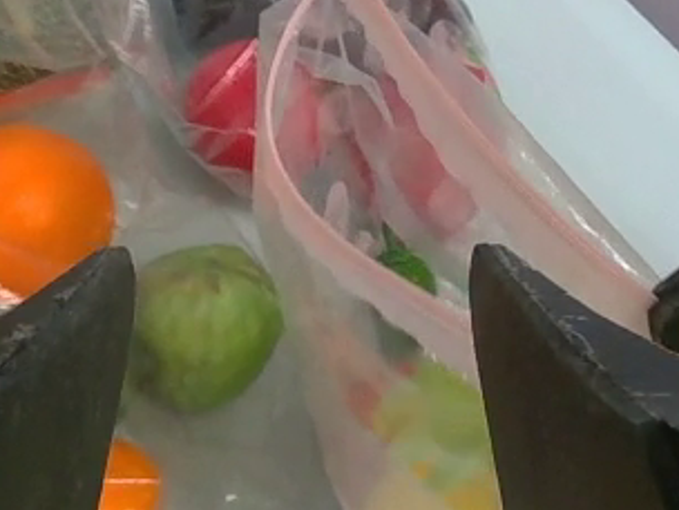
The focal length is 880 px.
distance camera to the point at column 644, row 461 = 8cm
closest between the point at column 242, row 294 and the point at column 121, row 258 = the point at column 121, row 258
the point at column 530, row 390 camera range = 11cm
